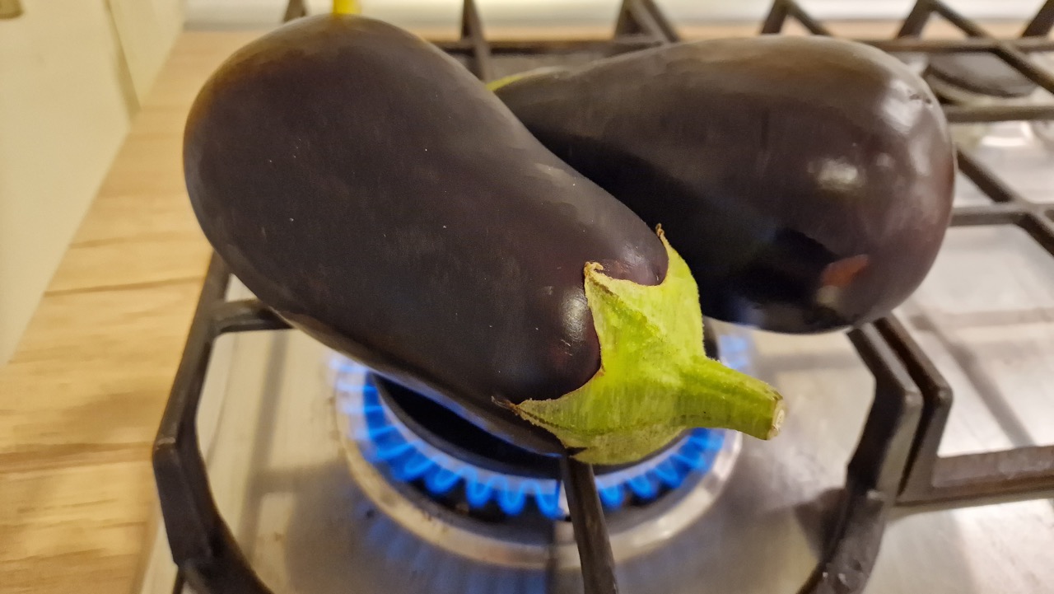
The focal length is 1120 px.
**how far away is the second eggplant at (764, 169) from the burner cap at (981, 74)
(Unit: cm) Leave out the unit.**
26.6

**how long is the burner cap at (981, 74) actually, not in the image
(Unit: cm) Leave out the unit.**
5.0

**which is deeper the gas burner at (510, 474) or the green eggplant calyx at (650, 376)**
gas burner

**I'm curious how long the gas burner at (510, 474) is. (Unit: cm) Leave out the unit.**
10.9

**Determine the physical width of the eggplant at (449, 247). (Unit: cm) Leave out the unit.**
7.2

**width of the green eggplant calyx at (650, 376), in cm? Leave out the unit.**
5.4

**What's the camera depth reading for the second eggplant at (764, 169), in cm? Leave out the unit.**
30.6

